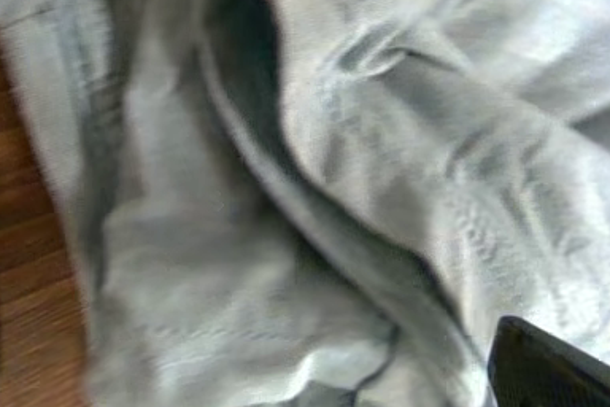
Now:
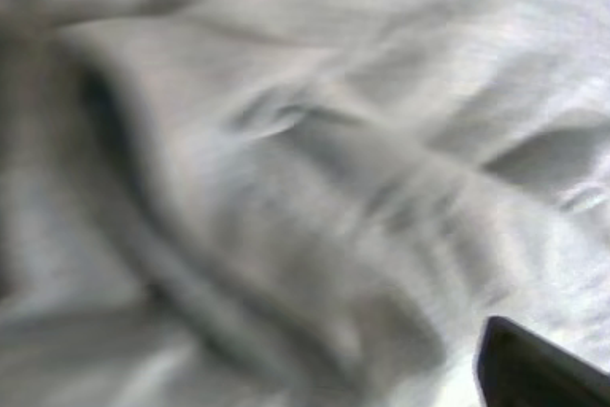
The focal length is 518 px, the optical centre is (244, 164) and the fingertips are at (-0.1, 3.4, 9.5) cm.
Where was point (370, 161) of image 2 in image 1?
[466, 105]
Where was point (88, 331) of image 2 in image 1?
[203, 238]
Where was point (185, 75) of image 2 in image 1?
[311, 3]
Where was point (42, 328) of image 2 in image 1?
[160, 230]
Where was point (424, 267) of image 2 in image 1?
[510, 211]
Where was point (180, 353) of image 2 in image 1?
[283, 268]
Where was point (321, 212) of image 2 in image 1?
[415, 150]
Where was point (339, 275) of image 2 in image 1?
[428, 210]
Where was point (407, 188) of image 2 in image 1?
[498, 134]
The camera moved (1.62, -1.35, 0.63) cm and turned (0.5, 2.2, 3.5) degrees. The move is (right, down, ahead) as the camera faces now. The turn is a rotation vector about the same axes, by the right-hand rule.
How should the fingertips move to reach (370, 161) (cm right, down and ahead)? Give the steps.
In image 1: (466, 105)
Lens distortion: small
Corrected for the turn = (466, 105) rotated by (-0.5, -2.2, -3.5) degrees = (439, 98)
Disparity in x = 439 - 370 = 69 px
Pixels from centre = 439 - 244 = 195 px
Depth = (focal length * move right - pixels from centre * move ahead) / disparity = (518 * 1.62 - 195 * 0.63) / 69 = (839.16 - 122.85) / 69 = 716.31 / 69 = 10.4 cm
Right of the camera = (x - centre x) * depth / focal length = (370 - 244) * 10.4 / 518 = 2.5 cm
Down from the camera = (y - centre y) * depth / focal length = (161 - 164) * 10.4 / 518 = -0.1 cm
From the fingertips = (right, down, depth) - fingertips = (2.5, -0.1, 10.4) - (-0.1, 3.4, 9.5) = (2.6, -3.5, 0.9) cm
Would the fingertips close on that exact spot? no
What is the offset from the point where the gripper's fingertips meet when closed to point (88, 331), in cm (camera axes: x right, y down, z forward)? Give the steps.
In image 1: (203, 238)
Lens distortion: small
Corrected for the turn = (203, 238) rotated by (-0.5, -2.2, -3.5) degrees = (188, 246)
Disparity in x = 188 - 88 = 100 px
Pixels from centre = 188 - 244 = -56 px
Depth = (focal length * move right - pixels from centre * move ahead) / disparity = (518 * 1.62 - (-56) * 0.63) / 100 = (839.16 - (-35.28)) / 100 = 874.44 / 100 = 8.7 cm
Right of the camera = (x - centre x) * depth / focal length = (88 - 244) * 8.7 / 518 = -2.6 cm
Down from the camera = (y - centre y) * depth / focal length = (331 - 164) * 8.7 / 518 = 2.8 cm
From the fingertips = (right, down, depth) - fingertips = (-2.6, 2.8, 8.7) - (-0.1, 3.4, 9.5) = (-2.5, -0.6, -0.8) cm
Would the fingertips close on that exact spot? maybe
